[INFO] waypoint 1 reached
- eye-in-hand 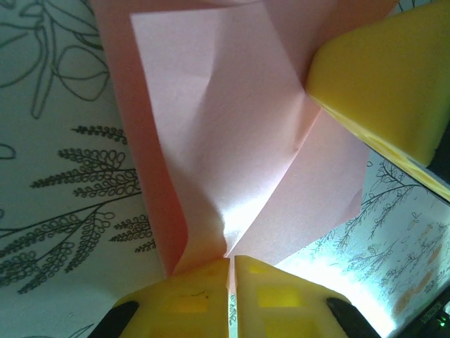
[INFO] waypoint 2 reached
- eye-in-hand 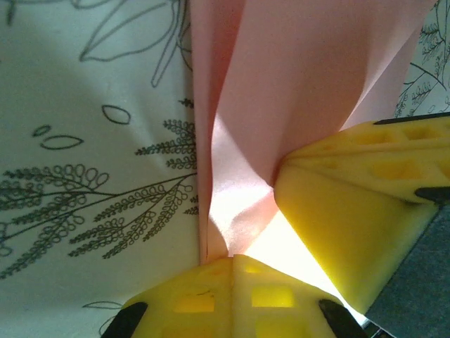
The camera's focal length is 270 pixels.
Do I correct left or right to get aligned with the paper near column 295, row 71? Right.
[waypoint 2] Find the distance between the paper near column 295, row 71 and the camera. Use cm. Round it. 7 centimeters.
